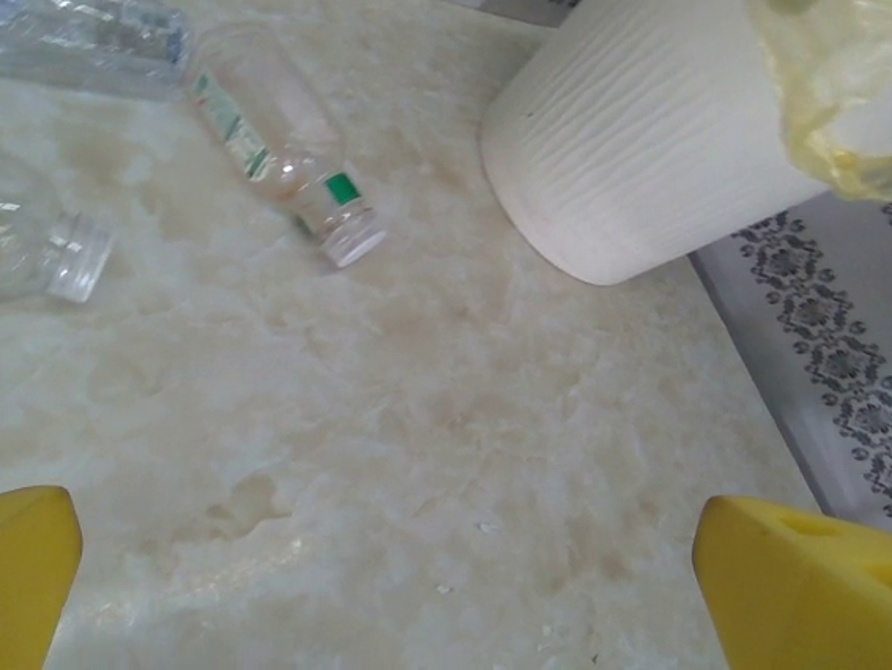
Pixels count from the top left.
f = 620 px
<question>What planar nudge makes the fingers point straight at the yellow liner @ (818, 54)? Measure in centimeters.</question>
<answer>right 23.6 cm, then up 4.4 cm</answer>
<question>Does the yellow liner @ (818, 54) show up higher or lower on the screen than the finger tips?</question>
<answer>higher</answer>
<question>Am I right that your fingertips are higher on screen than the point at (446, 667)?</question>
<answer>yes</answer>
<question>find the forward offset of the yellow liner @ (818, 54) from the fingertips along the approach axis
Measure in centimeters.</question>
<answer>29.3 cm</answer>
